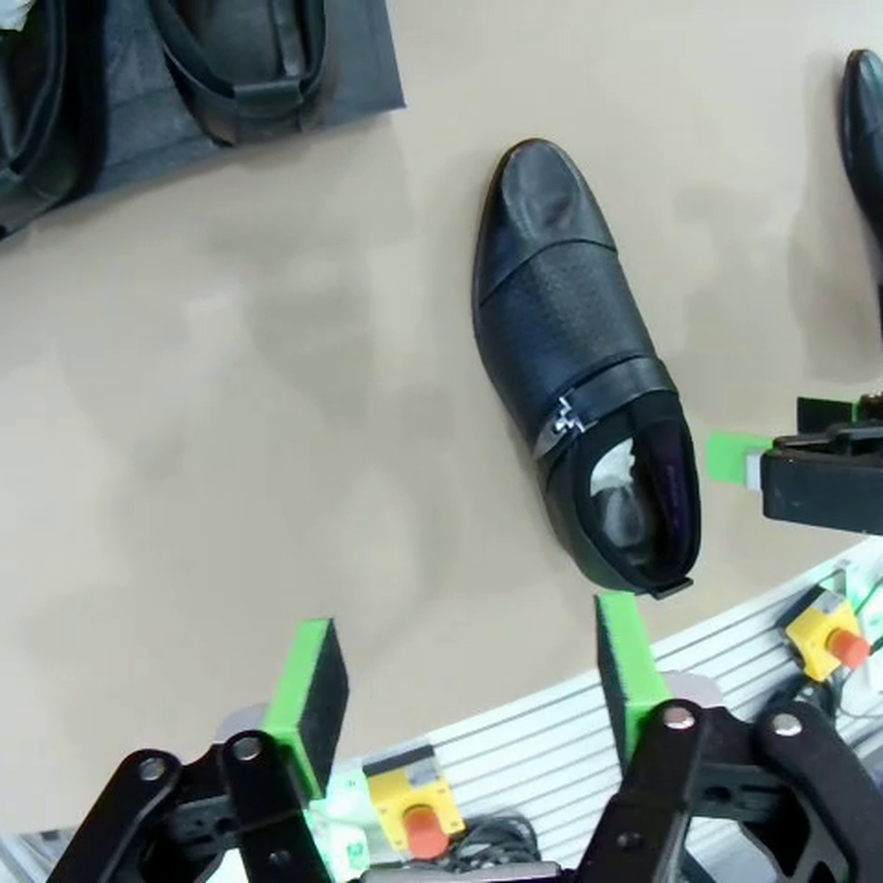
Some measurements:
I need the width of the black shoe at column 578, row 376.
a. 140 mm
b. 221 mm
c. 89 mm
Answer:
c. 89 mm
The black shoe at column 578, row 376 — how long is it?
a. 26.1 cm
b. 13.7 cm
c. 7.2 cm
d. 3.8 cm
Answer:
a. 26.1 cm
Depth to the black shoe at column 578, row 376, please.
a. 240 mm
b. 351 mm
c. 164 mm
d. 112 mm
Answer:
b. 351 mm
